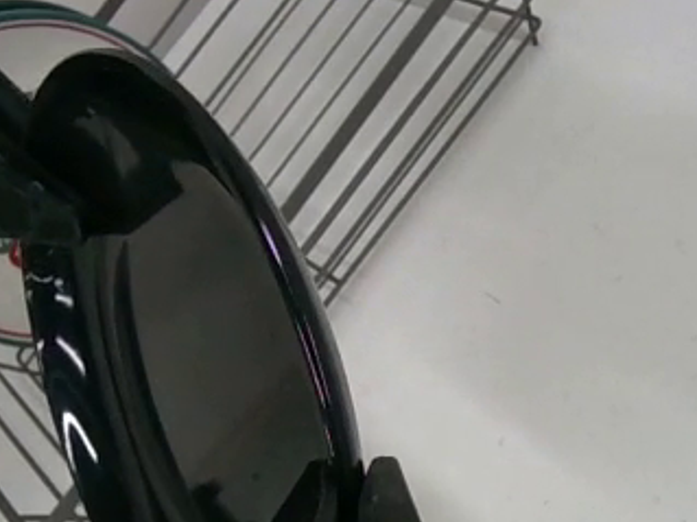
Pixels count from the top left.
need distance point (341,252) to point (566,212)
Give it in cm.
13.9 cm
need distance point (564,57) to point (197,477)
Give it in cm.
39.1 cm
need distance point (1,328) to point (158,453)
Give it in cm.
35.4 cm
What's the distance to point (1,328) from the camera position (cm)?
53.2 cm
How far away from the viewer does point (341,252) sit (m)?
0.530 m
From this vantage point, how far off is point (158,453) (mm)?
217 mm
